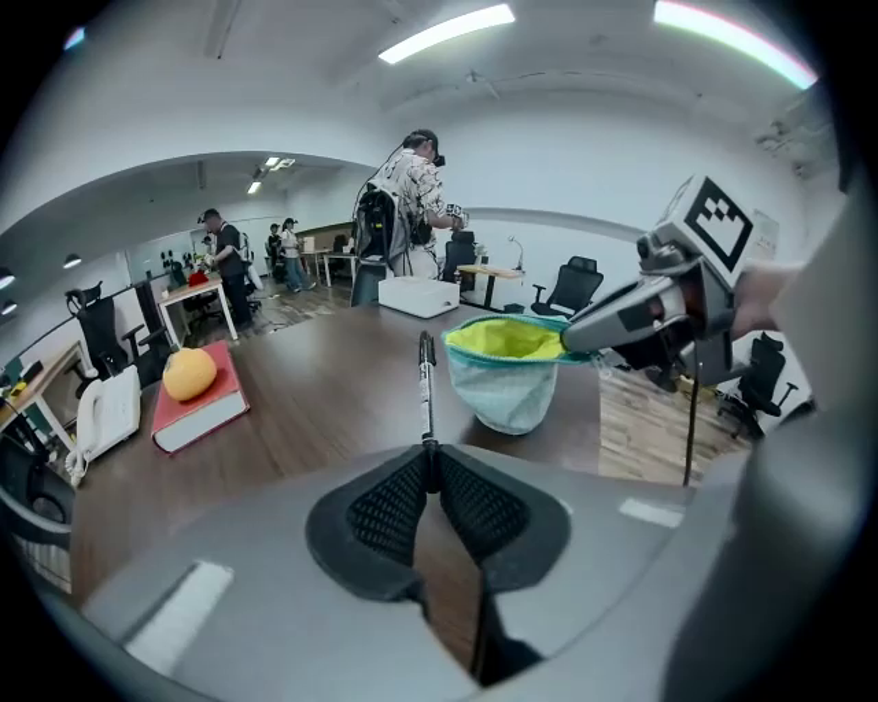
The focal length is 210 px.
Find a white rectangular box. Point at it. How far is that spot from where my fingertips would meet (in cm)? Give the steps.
Where the fingertips would meet: pixel (447, 441), depth ≈ 11.0 cm
White rectangular box: pixel (413, 296), depth ≈ 66.6 cm
Ahead = object depth - fingertip depth = 66.6 - 11.0 = 55.6 cm
Right of the fingertips ≈ -7.1 cm
Down from the fingertips ≈ -21.7 cm
Straight-line distance = sqrt(ahead^2 + right^2 + down^2) = sqrt(55.6^2 + (-7.1)^2 + (-21.7)^2) = 60.1 cm
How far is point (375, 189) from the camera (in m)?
0.840
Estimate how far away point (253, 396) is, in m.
0.307
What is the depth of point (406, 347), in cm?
49.7
